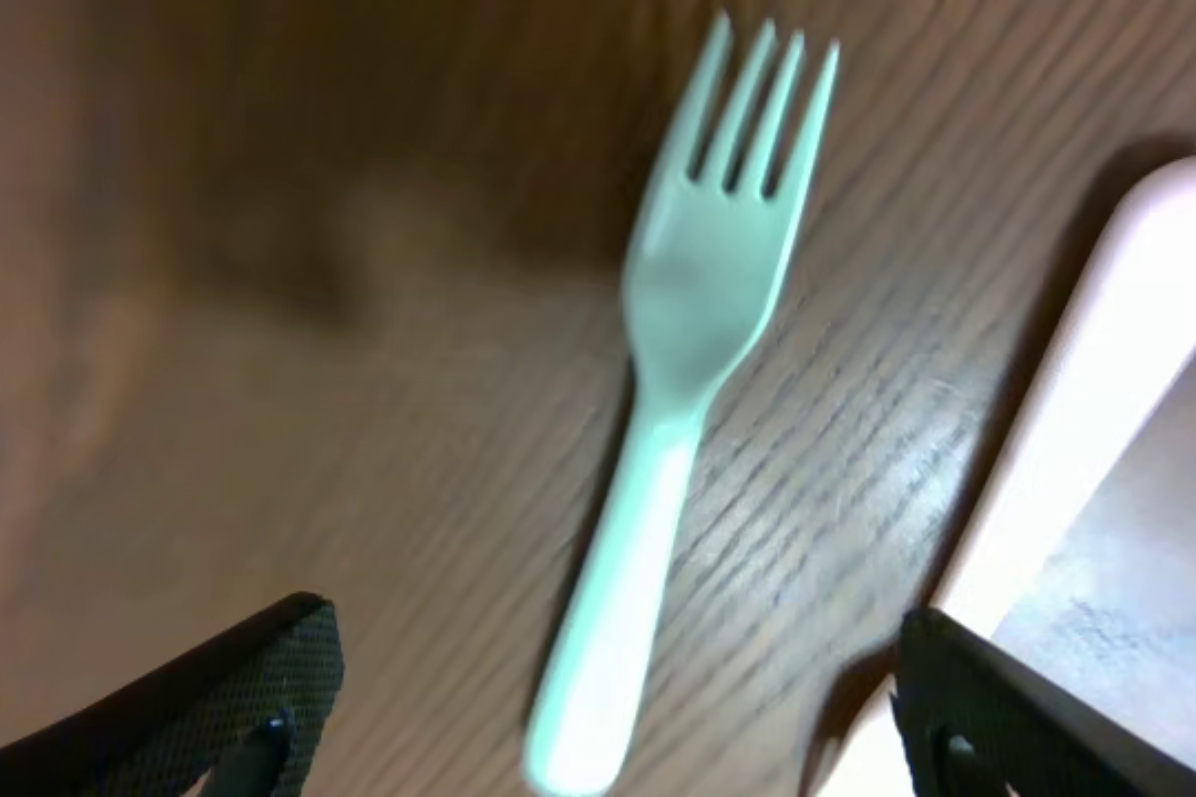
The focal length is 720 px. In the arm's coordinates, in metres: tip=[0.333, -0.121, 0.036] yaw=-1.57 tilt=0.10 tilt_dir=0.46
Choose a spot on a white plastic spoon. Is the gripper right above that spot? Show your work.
White plastic spoon: pixel (1186, 233)
Going straight down, the gripper lands at: (623, 497)
Offset right in the picture ~ 0.090 m
Offset up in the picture ~ 0.052 m
Picture right, in the arm's axes = (cos(yaw), sin(yaw)) = (cos(-1.57), sin(-1.57)) = (0.001, -1.000)
Picture up, in the arm's axes = (-sin(yaw), cos(yaw)) = (1.000, 0.001)
Move = offset right * picture right + offset up * picture up = 0.090 * (0.001, -1.000) + 0.052 * (1.000, 0.001) = (0.052, -0.090) m
Target = tip + move = (0.333, -0.121) + (0.052, -0.090) = (0.385, -0.211) m
Length of the move = sqrt(0.052**2 + (-0.090)**2) = 0.104 m
Lined up (within 0.02 m)? 0.104 >= 0.02, so no
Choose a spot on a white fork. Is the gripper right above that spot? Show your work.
White fork: pixel (714, 235)
Going straight down, the gripper lands at: (623, 497)
Offset right in the picture ~ 0.015 m
Offset up in the picture ~ 0.050 m
Picture right, in the arm's axes = (cos(yaw), sin(yaw)) = (cos(-1.57), sin(-1.57)) = (0.001, -1.000)
Picture up, in the arm's axes = (-sin(yaw), cos(yaw)) = (1.000, 0.001)
Move = offset right * picture right + offset up * picture up = 0.015 * (0.001, -1.000) + 0.050 * (1.000, 0.001) = (0.050, -0.015) m
Target = tip + move = (0.333, -0.121) + (0.050, -0.015) = (0.383, -0.136) m
Length of the move = sqrt(0.050**2 + (-0.015)**2) = 0.052 m
Lined up (within 0.02 m)? 0.052 >= 0.02, so no
